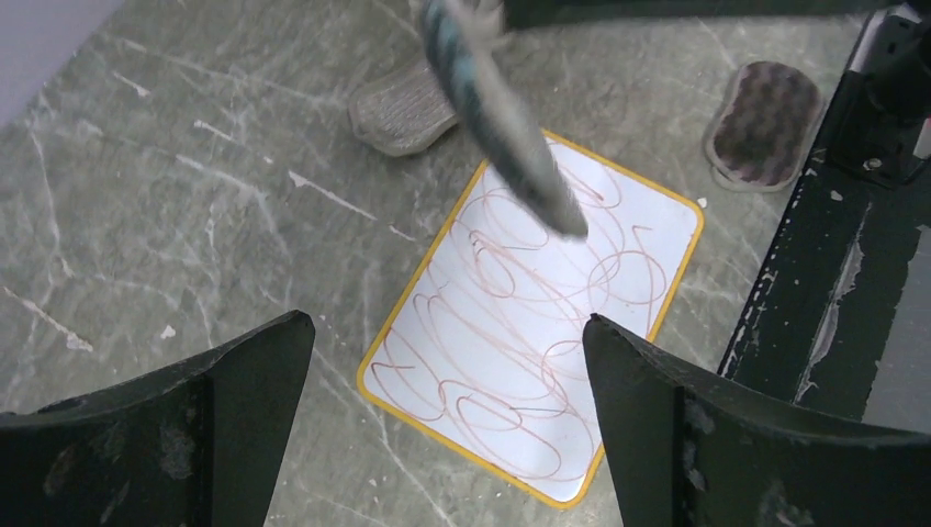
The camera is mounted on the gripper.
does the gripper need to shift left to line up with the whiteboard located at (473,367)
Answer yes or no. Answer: No.
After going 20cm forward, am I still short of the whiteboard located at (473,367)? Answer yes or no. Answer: No.
